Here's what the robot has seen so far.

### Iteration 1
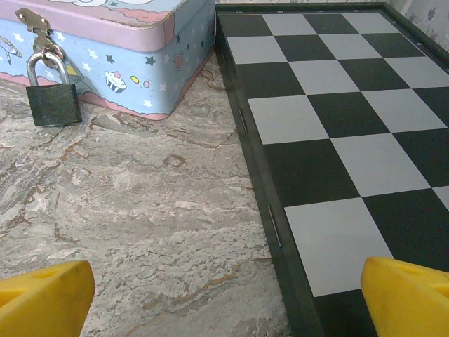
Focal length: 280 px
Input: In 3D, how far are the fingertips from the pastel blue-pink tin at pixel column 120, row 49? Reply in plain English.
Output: The straight-line distance between the gripper tips and the pastel blue-pink tin at pixel column 120, row 49 is 15.3 centimeters.
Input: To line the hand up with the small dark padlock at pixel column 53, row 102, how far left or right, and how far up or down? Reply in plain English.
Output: Centering the claw on the small dark padlock at pixel column 53, row 102 means moving it 12.5 centimeters to the left and 3.2 centimeters up.
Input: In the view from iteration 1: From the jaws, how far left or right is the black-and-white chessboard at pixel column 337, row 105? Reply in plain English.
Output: Compared with the fingertips, the black-and-white chessboard at pixel column 337, row 105 sits off to the side by 7.2 centimeters to the right.

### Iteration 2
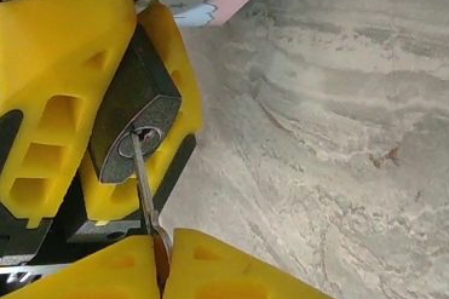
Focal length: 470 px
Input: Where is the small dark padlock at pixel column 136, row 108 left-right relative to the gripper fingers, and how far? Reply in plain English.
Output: The off-center distance of the small dark padlock at pixel column 136, row 108 from the gripper centerline is 0.5 centimeters to the left.
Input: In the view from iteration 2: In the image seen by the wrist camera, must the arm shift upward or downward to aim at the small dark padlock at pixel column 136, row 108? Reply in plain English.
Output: In the gripper's camera frame, the direction toward the small dark padlock at pixel column 136, row 108 is up.

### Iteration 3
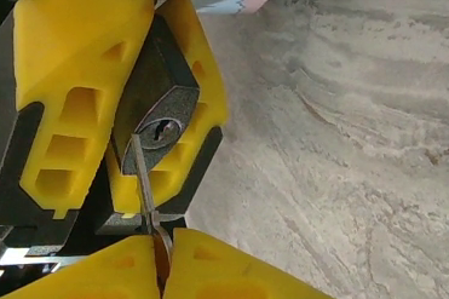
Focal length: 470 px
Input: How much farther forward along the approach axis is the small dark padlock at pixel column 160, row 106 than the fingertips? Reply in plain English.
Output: Ignoring sideways offset, the small dark padlock at pixel column 160, row 106 is ahead of the fingertips along the gripper's axis by 2.5 centimeters.

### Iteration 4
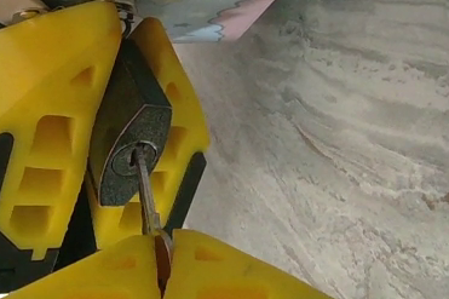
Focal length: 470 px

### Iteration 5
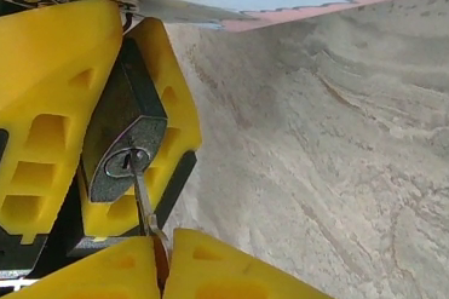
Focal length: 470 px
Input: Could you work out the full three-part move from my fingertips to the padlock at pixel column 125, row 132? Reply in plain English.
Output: The hand-frame displacement from the fingertips to the padlock at pixel column 125, row 132 is 0.8 centimeters to the left, 1.7 centimeters up and 2.0 centimeters forward.

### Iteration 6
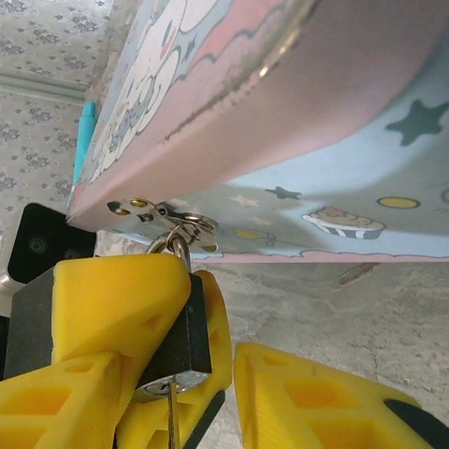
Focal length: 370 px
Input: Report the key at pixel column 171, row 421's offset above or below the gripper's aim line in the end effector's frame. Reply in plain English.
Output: Relative to where the jaws point in the wrist view, the key at pixel column 171, row 421 is 1.7 centimeters down.
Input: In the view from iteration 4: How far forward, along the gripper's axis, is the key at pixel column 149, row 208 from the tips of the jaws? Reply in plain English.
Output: Counting only the direction the gripper points, the key at pixel column 149, row 208 is ahead of the jaw tips by 1.0 centimeters.
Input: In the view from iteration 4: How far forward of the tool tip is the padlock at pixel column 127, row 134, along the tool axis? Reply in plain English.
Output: The forward offset of the padlock at pixel column 127, row 134 from the gripper's fingertips along the approach axis is 2.1 centimeters.
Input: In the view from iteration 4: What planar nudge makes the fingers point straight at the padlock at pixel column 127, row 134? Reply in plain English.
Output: The lateral and vertical move bringing the gripper in line with the padlock at pixel column 127, row 134 is 0.7 centimeters to the left and 1.6 centimeters up.
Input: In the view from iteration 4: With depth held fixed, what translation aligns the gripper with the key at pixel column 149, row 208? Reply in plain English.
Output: The sideways and vertical offset from the gripper's axis to the key at pixel column 149, row 208 is 0.2 centimeters to the left and 0.4 centimeters up.
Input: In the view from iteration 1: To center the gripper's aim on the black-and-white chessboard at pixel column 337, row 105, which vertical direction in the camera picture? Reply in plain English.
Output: In my own camera frame, to point at the black-and-white chessboard at pixel column 337, row 105 I have to go up.
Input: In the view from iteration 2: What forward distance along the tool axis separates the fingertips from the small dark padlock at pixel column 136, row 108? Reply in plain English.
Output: Projected onto the approach axis, the distance from the fingertips to the small dark padlock at pixel column 136, row 108 comes to 2.5 centimeters.
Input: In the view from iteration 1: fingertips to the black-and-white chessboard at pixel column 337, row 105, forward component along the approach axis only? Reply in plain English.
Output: Along where the gripper points, the separation between its tips and the black-and-white chessboard at pixel column 337, row 105 is 10.7 centimeters.
